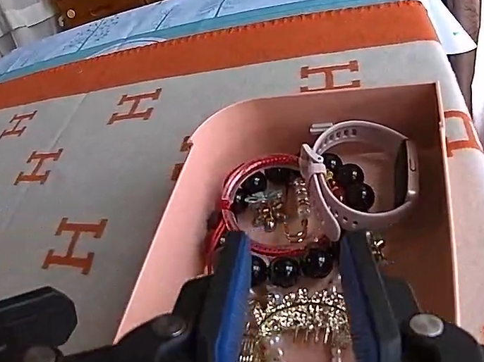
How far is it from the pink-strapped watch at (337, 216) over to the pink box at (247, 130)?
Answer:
My estimate is 8.3 centimetres.
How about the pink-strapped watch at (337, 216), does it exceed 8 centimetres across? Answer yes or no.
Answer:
no
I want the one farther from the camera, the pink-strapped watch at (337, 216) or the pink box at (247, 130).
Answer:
It would be the pink box.
